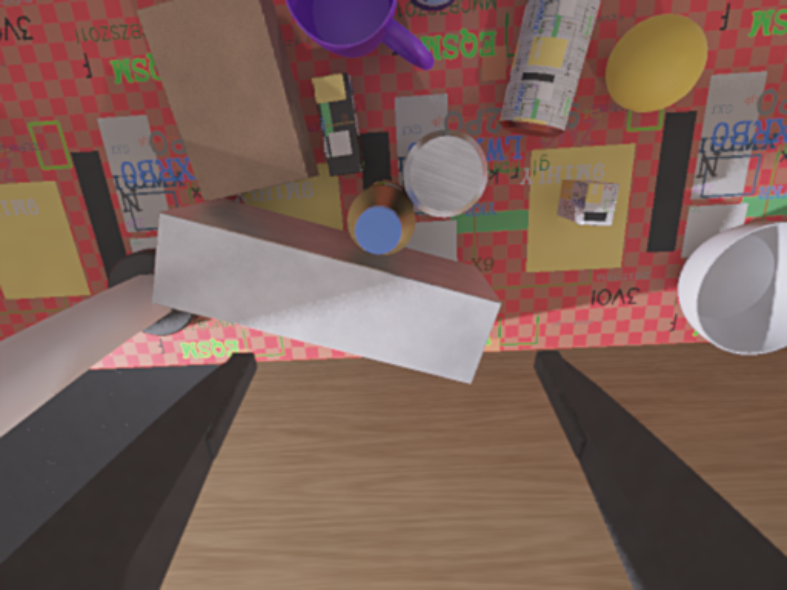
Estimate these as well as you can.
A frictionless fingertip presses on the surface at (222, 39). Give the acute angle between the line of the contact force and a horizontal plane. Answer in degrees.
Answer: 90
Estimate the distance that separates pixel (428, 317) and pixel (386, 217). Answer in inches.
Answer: 3
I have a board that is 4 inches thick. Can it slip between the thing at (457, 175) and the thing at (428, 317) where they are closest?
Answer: no
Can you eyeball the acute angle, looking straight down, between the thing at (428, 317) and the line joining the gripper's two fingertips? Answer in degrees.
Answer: 15
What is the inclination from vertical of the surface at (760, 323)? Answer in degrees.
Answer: 25
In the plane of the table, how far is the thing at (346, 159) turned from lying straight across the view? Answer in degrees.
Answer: 82
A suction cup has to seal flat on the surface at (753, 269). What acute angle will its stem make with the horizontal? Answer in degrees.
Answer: 90
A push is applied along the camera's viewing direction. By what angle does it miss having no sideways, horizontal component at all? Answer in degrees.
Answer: 18
